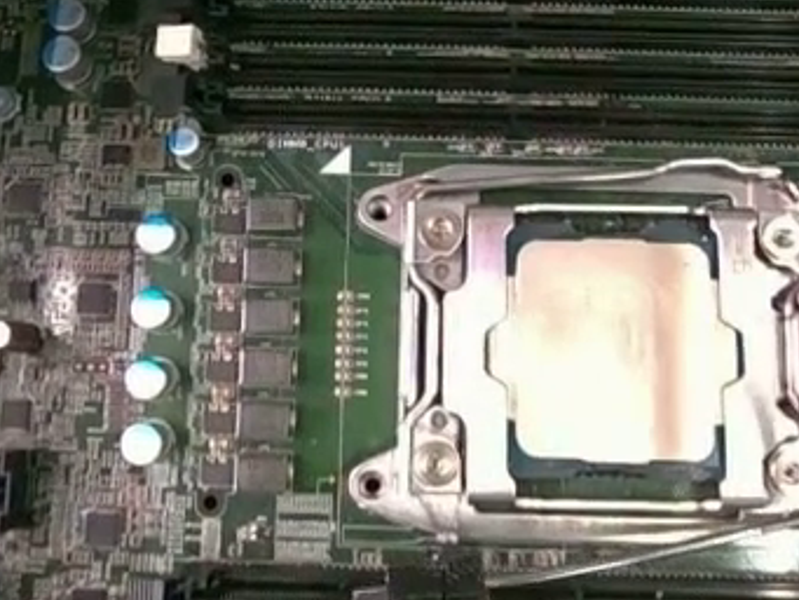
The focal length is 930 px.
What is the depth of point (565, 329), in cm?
18.2
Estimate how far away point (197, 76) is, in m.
0.19
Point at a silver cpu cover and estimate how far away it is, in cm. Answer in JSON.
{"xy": [612, 326], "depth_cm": 18.2}
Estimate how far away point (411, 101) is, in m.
0.20
